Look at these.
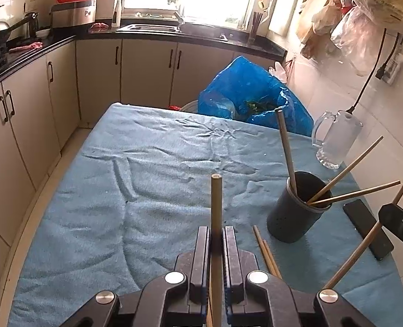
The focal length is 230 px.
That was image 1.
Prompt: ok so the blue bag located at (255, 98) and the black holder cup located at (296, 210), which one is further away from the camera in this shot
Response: the blue bag

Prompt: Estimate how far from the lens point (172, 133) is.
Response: ~53.7cm

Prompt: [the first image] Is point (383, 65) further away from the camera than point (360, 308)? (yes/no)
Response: yes

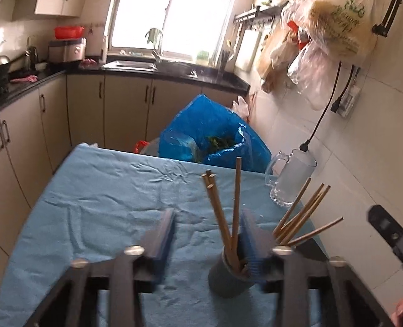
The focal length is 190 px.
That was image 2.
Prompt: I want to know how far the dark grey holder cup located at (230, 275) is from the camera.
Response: ~23.1cm

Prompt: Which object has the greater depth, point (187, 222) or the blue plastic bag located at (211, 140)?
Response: the blue plastic bag located at (211, 140)

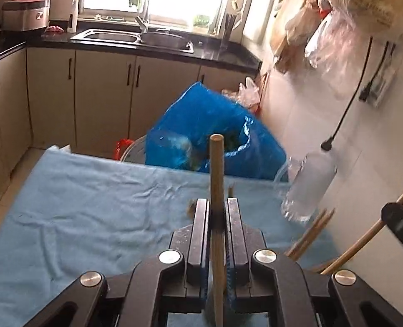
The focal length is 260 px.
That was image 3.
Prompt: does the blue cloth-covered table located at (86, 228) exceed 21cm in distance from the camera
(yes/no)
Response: yes

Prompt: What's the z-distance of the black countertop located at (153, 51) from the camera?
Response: ~130.3cm

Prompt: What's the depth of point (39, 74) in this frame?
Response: ~128.2cm

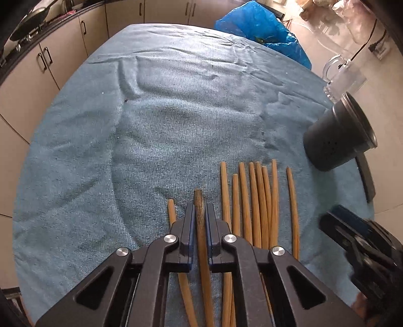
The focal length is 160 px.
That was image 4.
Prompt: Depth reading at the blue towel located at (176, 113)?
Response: ~16.1cm

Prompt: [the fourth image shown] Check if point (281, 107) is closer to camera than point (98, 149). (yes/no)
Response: no

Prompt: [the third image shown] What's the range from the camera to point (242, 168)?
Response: ~71.8cm

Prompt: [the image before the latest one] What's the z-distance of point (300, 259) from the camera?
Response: ~47.6cm

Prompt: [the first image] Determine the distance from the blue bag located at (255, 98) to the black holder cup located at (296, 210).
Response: ~68.0cm

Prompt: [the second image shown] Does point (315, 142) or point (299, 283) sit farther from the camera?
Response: point (315, 142)

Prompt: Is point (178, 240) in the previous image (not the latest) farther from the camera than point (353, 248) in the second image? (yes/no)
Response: no

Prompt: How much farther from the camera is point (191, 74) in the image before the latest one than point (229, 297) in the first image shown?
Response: 133.2cm

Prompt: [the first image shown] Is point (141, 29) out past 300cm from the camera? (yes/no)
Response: no

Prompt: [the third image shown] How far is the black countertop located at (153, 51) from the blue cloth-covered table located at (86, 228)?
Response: ~114.0cm

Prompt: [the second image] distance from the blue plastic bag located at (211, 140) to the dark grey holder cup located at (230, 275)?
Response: ~67.5cm

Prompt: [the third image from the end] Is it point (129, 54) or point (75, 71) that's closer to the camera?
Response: point (75, 71)

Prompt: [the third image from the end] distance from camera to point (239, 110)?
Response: ~118.9cm

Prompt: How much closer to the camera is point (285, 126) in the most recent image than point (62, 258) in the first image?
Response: 6.9cm

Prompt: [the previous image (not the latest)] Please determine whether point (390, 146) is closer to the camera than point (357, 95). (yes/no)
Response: yes

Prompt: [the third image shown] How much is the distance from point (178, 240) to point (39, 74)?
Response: ~164.2cm

